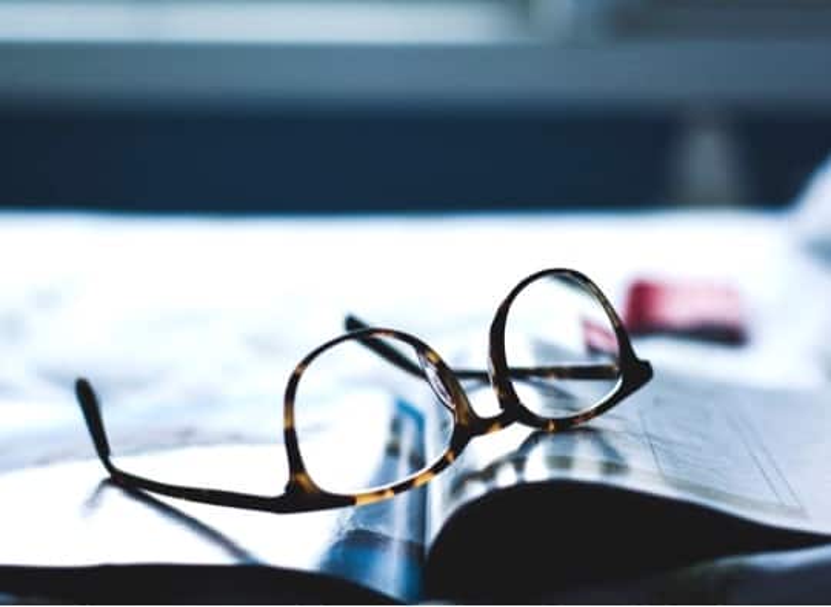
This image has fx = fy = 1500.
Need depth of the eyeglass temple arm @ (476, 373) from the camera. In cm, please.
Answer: 50.8
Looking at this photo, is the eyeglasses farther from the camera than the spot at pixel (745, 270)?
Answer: No
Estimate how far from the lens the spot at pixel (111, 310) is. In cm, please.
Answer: 68.3
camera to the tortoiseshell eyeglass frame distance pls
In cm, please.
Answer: 44.8
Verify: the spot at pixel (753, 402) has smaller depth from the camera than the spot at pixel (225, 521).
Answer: No
